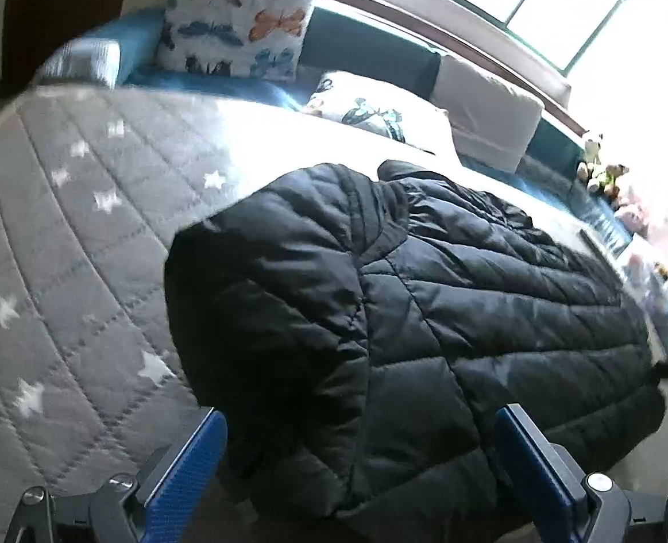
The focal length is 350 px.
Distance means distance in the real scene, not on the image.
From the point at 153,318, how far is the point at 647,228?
229.0 cm

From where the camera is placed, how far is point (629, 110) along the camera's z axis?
1.56 metres

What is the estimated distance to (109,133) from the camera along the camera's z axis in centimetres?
30.9

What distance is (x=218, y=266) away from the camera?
15.6cm

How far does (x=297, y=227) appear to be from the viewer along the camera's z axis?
0.18m

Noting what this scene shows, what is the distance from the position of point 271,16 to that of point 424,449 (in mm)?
1499

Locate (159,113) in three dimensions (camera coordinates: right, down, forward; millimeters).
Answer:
(-210, -194, 358)

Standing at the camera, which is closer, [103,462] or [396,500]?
[396,500]

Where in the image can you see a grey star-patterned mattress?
(42, 266)

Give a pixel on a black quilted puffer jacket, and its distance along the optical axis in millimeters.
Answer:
[415,323], 171 millimeters

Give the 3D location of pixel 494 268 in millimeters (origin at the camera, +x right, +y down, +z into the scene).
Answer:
(109, -4, 225)

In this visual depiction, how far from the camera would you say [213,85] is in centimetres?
110.6

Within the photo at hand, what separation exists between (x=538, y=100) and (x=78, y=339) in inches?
79.75

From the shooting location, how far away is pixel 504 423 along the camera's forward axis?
0.10 m

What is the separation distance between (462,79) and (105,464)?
1769 mm

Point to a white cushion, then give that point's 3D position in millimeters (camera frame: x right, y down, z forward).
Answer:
(490, 111), at (740, -804, 1480)

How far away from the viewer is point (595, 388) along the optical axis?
0.21 m

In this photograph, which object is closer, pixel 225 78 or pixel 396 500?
pixel 396 500

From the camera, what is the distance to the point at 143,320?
21.0 centimetres

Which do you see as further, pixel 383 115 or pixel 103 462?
pixel 383 115
